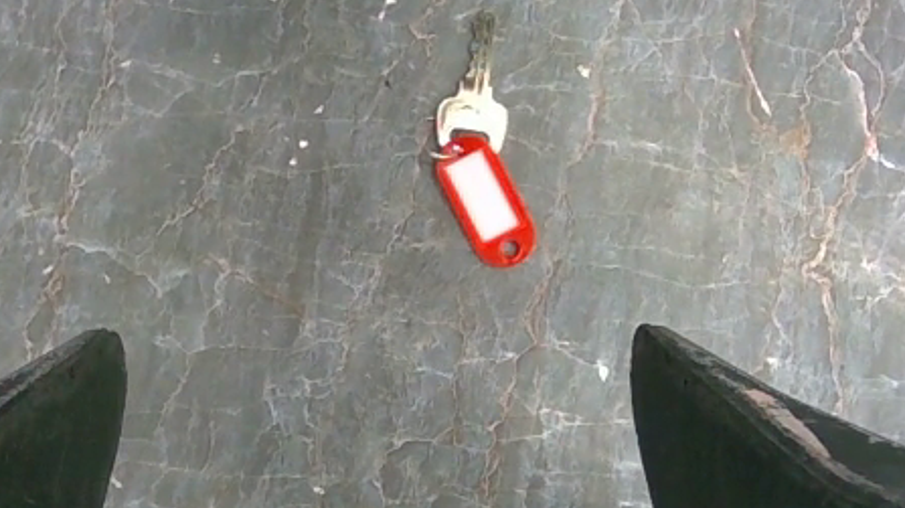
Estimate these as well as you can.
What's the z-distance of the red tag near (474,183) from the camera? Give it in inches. 12.0
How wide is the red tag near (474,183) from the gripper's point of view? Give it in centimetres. 2.2
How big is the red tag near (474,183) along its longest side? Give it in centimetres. 4.8
